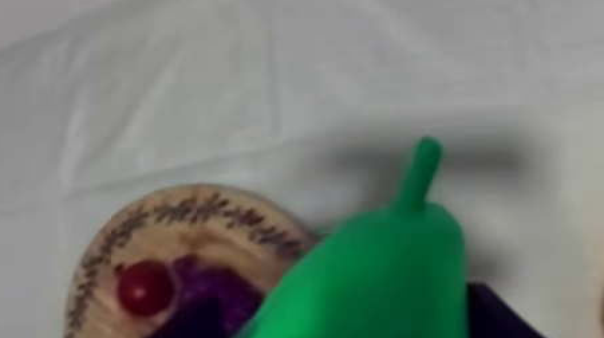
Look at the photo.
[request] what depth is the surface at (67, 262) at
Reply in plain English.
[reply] The depth of the surface at (67, 262) is 49.0 cm.
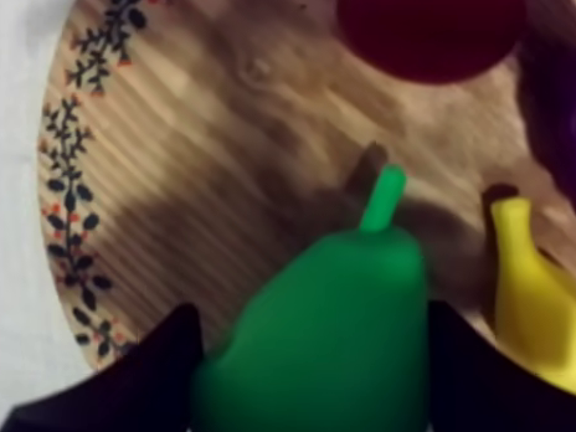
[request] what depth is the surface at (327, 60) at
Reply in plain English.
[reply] The depth of the surface at (327, 60) is 13.4 cm.
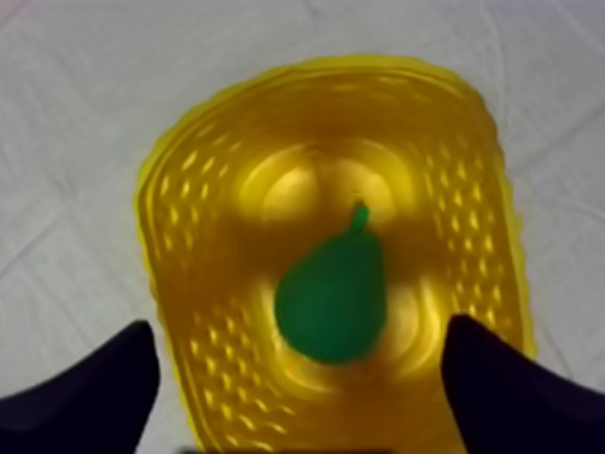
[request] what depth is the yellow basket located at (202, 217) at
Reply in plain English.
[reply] The depth of the yellow basket located at (202, 217) is 27.0 cm.
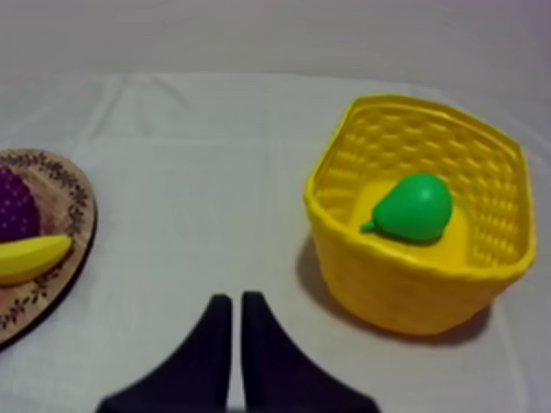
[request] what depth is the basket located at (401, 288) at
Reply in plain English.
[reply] The depth of the basket located at (401, 288) is 28.3 cm.
